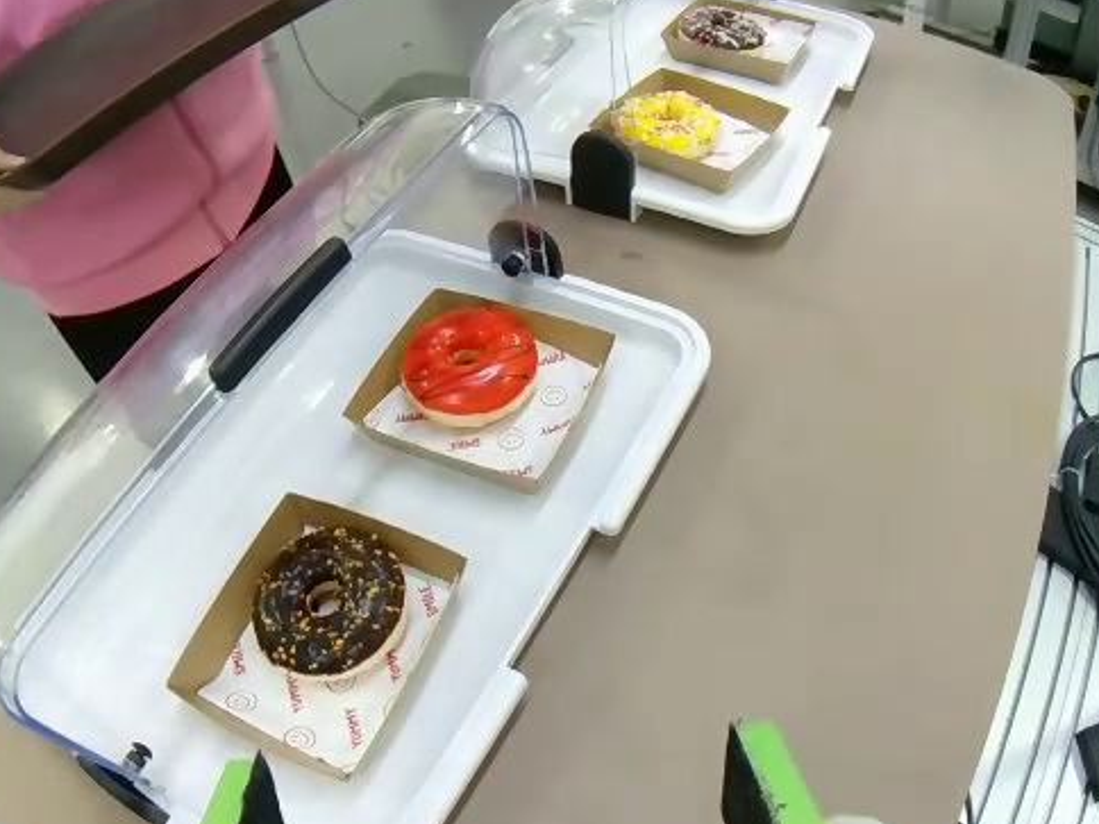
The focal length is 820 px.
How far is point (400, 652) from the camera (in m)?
0.458
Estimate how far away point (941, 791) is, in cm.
38.7
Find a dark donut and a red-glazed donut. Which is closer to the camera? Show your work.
Dark donut: at (339, 564), depth ≈ 47.0 cm
Red-glazed donut: at (471, 359), depth ≈ 54.2 cm
Depths: 47.0 < 54.2
Closer to the camera: dark donut
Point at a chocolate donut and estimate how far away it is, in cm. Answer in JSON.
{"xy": [718, 28], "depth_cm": 73.6}
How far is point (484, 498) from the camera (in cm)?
51.4
